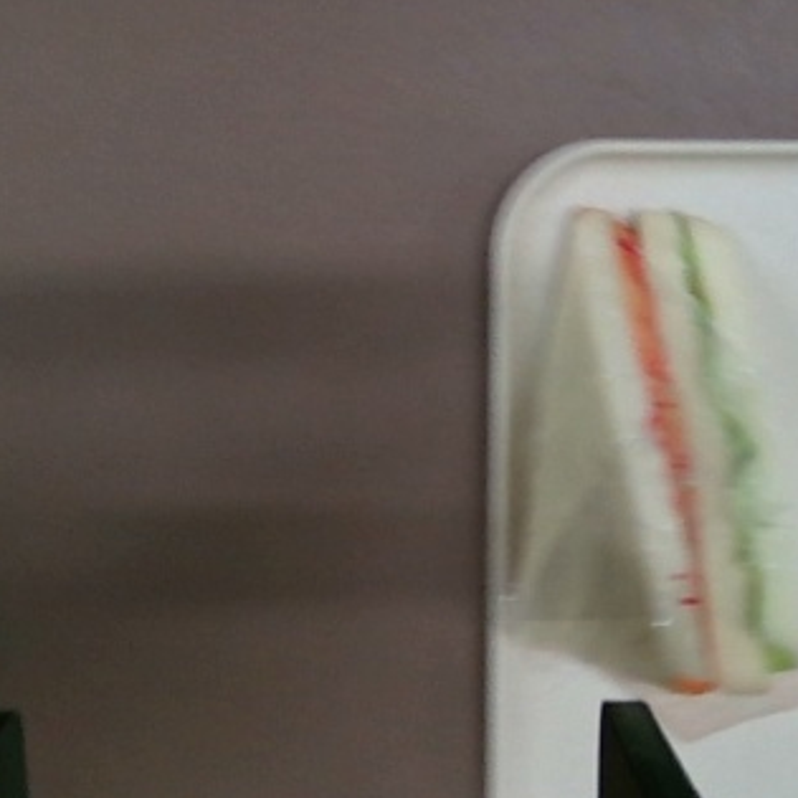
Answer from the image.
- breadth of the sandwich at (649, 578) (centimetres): 7.9
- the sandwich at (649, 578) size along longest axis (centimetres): 16.4
